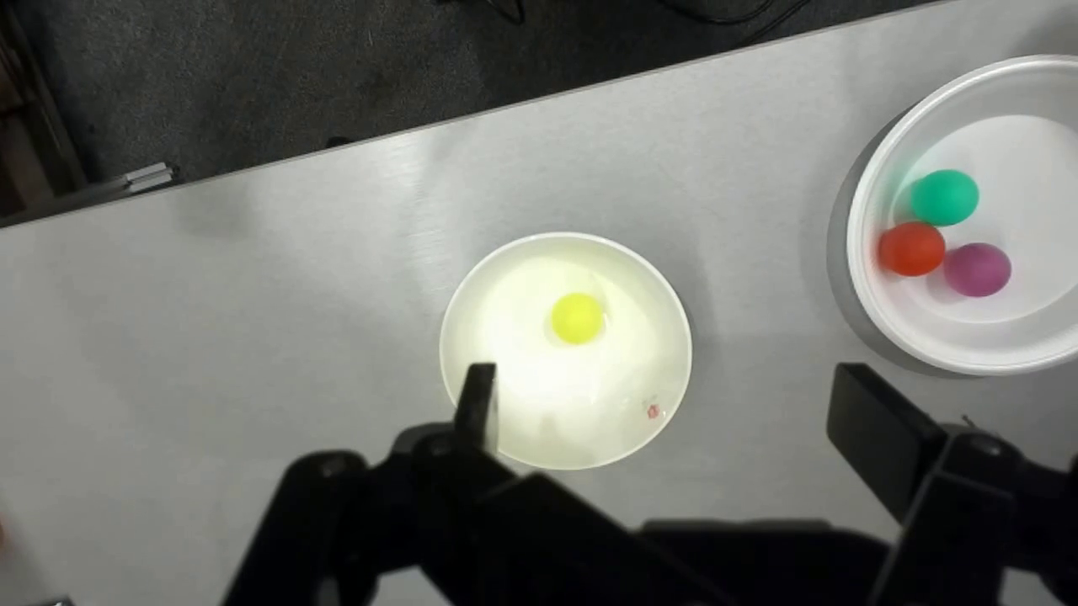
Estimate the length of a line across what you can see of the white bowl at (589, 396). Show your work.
True span ≈ 17.5 cm
Endpoints: (481, 261), (653, 436)
Span in pixels = √((653 − 481)² + (436 − 261)²) = 245 px
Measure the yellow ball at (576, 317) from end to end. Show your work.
True span ≈ 3.8 cm
Endpoints: (576, 293), (576, 343)
Span in pixels = 343 − 293 = 50 px
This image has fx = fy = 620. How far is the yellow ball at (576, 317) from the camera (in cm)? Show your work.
Distance from the camera = focal length × true span ÷ span in pixels = 620 × 3.8 ÷ 50 = 47.1 cm
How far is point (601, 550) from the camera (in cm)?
8.3
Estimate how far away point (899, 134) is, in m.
0.425
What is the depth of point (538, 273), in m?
0.477
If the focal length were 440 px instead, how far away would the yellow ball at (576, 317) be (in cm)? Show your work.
Distance from the camera = focal length × true span ÷ span in pixels = 440 × 3.8 ÷ 50 = 33.4 cm
